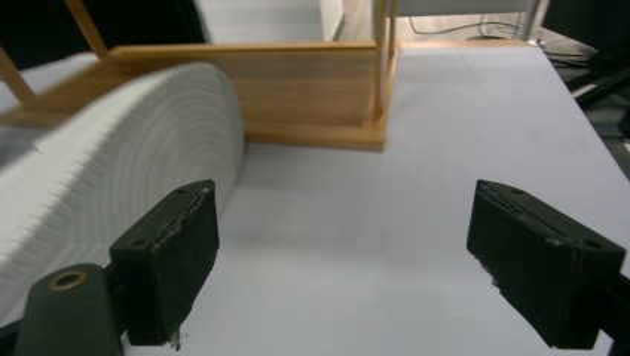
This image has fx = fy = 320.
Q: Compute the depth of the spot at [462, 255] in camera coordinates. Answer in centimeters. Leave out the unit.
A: 19.7
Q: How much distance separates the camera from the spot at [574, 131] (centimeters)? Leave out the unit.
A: 27.1
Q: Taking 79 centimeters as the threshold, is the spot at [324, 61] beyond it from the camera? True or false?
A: False.
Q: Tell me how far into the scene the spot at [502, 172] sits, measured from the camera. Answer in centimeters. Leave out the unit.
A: 24.5
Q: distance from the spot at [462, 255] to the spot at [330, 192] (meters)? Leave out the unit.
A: 0.101
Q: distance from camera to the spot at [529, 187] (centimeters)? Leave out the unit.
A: 23.1
